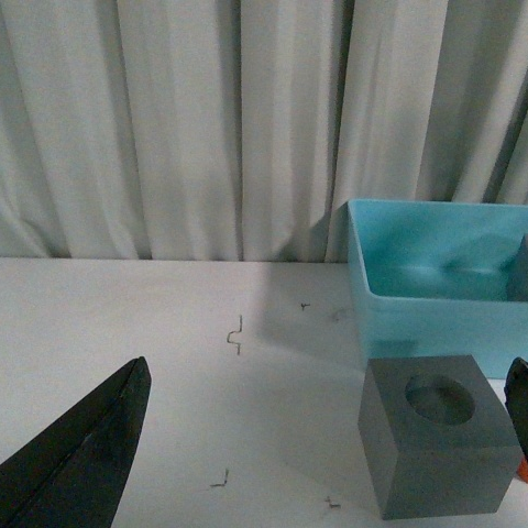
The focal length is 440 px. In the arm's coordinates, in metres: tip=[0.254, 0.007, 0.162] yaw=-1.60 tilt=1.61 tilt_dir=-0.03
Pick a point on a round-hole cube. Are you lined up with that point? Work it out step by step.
Round-hole cube: pixel (433, 449)
Where the gripper would land, going straight down: below the picture
Error right in the picture ≈ 0.101 m
Error up in the picture ≈ 0.120 m
Picture right, in the arm's axes = (cos(yaw), sin(yaw)) = (cos(-1.60), sin(-1.60)) = (-0.029, -1.000)
Picture up, in the arm's axes = (-sin(yaw), cos(yaw)) = (1.000, -0.029)
Move = error right × picture right + error up × picture up = 0.101 × (-0.029, -1.000) + 0.120 × (1.000, -0.029) = (0.117, -0.104) m
Goal = tip + move = (0.254, 0.007) + (0.117, -0.104) = (0.371, -0.097) m
Length of the move = √(0.117² + (-0.104)²) = 0.157 m
Lined up (within 0.02 m)? 0.157 ≥ 0.02, so no
